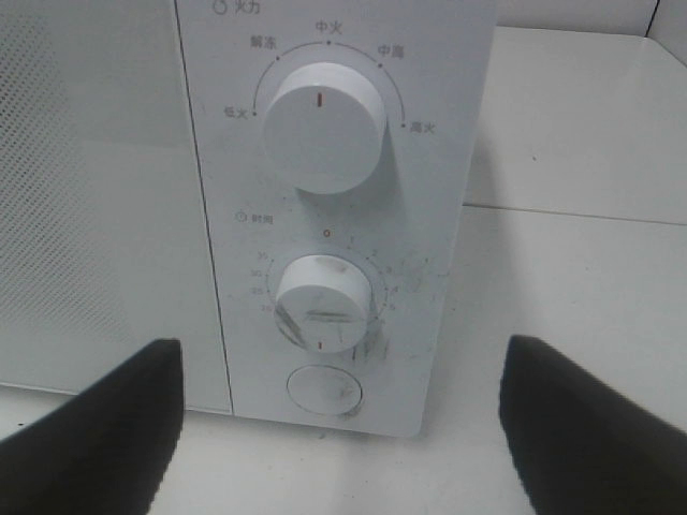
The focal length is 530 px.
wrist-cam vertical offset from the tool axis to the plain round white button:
8.3 cm down.
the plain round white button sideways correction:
0.6 cm left.
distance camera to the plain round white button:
24.9 cm.
